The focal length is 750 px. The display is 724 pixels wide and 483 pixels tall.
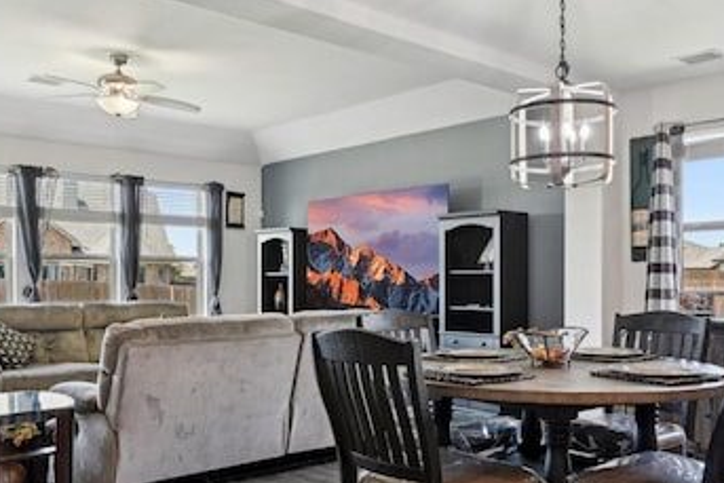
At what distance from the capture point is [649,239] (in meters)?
5.24

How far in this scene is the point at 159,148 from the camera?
330 inches

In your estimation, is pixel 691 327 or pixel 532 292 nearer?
pixel 691 327

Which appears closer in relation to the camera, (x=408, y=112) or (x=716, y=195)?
(x=716, y=195)

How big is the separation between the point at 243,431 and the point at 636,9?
3.14 metres

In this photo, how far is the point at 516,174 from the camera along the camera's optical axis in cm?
324

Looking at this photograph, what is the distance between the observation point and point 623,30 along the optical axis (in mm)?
4284

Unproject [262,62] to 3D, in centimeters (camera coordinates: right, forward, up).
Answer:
(-73, 578, 134)

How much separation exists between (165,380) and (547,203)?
336 centimetres

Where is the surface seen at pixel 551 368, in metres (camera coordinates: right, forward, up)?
(0.71, 2.74, -0.47)

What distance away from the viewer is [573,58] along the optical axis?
191 inches

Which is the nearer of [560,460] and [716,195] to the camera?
[560,460]

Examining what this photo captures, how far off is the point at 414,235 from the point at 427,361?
3.95 meters

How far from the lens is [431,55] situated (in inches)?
176

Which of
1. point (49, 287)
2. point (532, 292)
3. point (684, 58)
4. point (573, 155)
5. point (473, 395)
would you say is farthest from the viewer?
point (49, 287)

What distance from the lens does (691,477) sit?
7.29 feet

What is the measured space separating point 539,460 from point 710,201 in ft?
9.78

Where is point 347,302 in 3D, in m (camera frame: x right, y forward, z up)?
(-0.14, 7.49, -0.61)

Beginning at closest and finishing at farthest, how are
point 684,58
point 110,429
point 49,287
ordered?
point 110,429 → point 684,58 → point 49,287

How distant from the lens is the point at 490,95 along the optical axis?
20.5 ft

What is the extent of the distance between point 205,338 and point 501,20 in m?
2.37

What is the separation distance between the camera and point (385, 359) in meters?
2.01

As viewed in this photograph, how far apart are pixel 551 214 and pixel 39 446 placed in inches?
156
